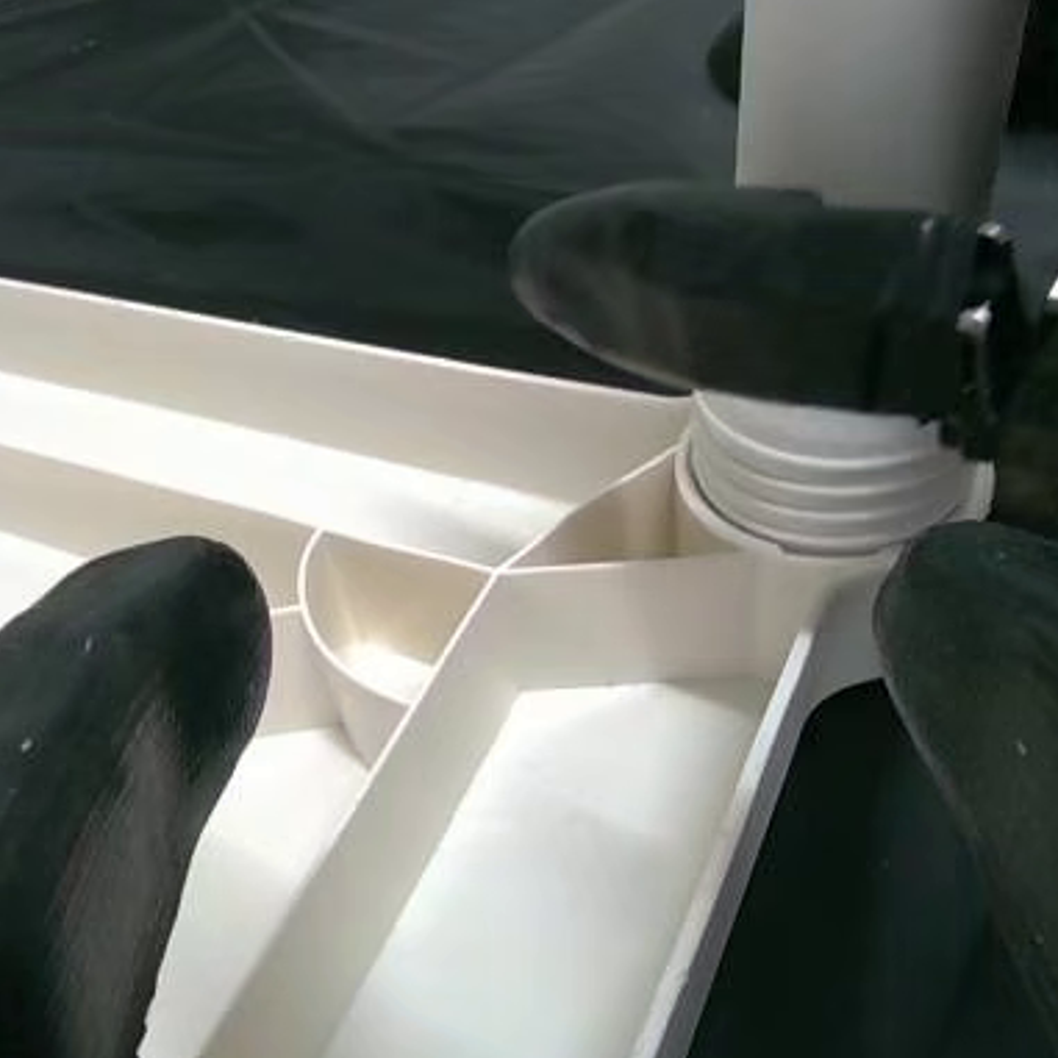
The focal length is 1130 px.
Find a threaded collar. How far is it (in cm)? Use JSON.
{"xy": [817, 473], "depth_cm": 16.3}
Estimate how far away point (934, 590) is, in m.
0.091
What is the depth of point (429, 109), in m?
0.461
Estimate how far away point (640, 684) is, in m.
0.197
